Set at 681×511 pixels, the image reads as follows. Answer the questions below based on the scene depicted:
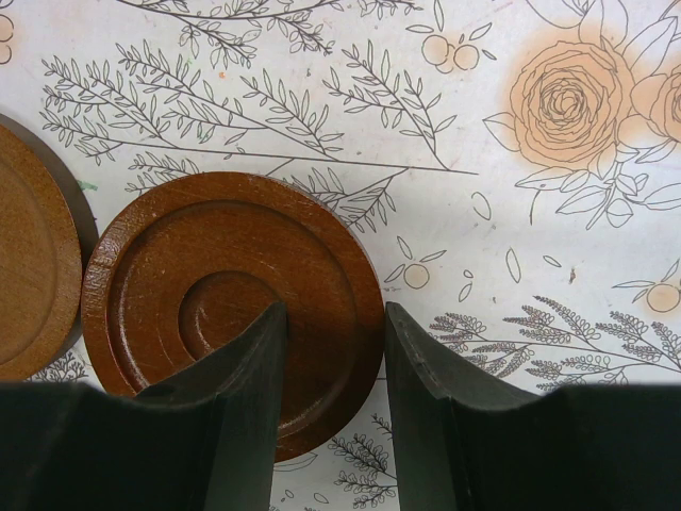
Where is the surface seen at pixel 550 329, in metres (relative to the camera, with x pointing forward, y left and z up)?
(0.154, -0.078, -0.026)

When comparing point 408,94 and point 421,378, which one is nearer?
point 421,378

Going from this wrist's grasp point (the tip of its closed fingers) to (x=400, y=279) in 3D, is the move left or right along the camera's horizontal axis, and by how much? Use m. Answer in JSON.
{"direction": "right", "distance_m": 0.023}

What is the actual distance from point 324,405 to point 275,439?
0.137 feet

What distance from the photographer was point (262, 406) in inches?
3.61

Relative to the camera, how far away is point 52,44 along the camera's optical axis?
0.144m

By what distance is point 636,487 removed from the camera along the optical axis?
29 mm

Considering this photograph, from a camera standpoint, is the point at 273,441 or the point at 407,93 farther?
the point at 407,93

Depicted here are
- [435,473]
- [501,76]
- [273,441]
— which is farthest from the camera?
[501,76]

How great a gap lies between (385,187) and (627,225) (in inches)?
3.38

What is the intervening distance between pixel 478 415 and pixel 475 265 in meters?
0.111

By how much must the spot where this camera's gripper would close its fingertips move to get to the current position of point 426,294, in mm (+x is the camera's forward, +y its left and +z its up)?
(4, -33, 7)

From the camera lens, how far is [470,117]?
5.56 inches

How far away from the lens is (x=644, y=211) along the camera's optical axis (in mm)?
144

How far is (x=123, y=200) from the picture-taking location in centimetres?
15.3

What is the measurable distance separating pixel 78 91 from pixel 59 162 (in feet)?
0.086

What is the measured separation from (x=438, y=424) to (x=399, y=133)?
0.347 feet

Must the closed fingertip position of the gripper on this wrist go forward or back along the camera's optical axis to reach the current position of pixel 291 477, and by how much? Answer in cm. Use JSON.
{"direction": "forward", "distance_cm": 2.2}

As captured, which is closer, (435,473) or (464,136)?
(435,473)

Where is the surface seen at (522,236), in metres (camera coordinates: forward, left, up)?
(0.148, -0.065, 0.008)

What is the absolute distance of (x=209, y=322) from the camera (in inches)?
6.05

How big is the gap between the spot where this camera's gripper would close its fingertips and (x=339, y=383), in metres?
0.025

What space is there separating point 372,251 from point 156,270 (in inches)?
3.04

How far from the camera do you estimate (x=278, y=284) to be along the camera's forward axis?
147 mm

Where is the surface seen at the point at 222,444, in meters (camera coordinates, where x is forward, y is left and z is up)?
(0.063, 0.018, -0.028)

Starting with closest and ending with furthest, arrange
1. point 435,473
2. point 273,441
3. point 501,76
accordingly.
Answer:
point 435,473, point 273,441, point 501,76

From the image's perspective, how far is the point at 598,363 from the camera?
0.155 meters
